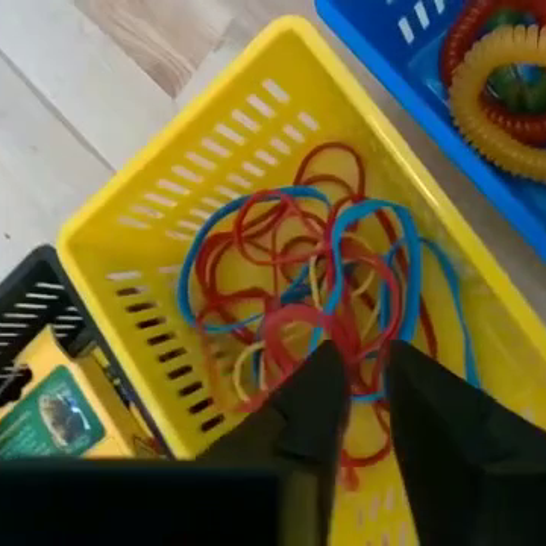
Q1. Want the yellow-green crayon box at pixel (x=69, y=419) closer to the image centre? Push it from which side, right or left?
A1. left

Q2. Sorting the image centre and the yellow-green crayon box at pixel (x=69, y=419) by x ascending, which comes first, the centre or the object?
A2. the object

